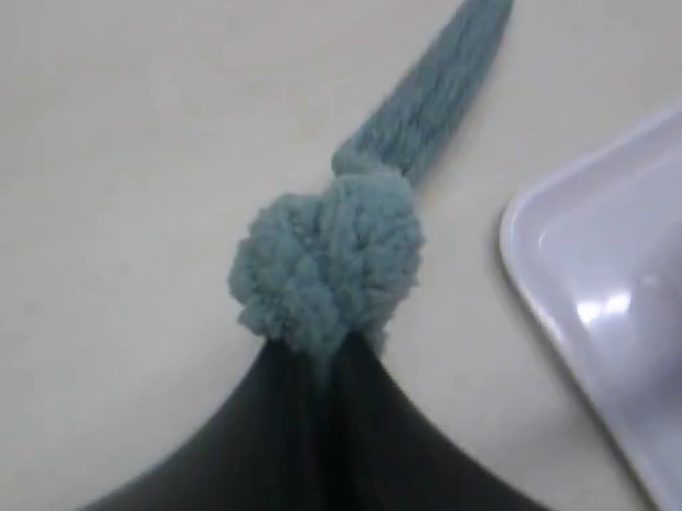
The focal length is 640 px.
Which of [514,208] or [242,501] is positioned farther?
[514,208]

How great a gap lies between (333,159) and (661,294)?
0.515 ft

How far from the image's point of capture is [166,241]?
12.04 inches

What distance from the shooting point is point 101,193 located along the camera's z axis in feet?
1.028

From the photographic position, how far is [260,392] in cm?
9.0

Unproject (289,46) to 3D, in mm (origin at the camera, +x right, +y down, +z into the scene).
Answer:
(-26, -108, 330)

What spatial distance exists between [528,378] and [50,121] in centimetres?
26.1

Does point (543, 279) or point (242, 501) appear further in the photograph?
point (543, 279)

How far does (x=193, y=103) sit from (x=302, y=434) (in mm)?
270

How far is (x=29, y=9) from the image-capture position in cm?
34.1

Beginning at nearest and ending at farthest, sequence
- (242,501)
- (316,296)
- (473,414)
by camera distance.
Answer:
(242,501), (316,296), (473,414)

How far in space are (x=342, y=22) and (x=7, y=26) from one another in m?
0.178

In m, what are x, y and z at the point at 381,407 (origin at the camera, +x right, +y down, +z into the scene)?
(0.005, 0.020, 0.088)

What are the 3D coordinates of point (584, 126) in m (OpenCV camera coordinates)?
(0.116, -0.062, 0.313)

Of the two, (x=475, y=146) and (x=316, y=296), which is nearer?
(x=316, y=296)

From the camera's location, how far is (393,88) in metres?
0.322

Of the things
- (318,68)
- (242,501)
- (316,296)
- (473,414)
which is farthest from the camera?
(318,68)

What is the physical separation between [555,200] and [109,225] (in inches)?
8.30

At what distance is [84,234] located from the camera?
308 mm

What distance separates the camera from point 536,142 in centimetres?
31.2

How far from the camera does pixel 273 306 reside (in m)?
0.115

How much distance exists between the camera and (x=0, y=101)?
32.8cm

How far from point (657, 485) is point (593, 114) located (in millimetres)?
166
